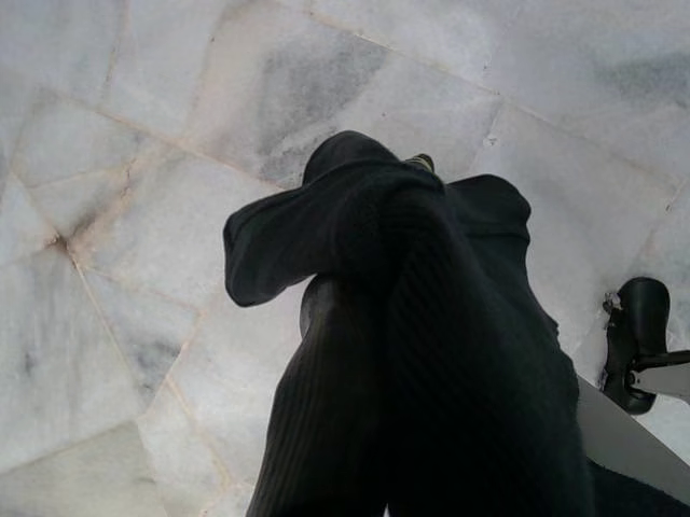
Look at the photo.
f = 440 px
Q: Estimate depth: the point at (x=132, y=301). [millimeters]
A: About 690 mm
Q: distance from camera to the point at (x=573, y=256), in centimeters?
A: About 60.8 cm
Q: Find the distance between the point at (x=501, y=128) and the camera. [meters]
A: About 0.604 m
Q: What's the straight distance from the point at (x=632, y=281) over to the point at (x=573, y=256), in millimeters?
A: About 84 mm
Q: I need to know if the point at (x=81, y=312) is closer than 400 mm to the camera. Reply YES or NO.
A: NO
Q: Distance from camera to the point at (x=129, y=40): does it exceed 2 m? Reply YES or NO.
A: NO
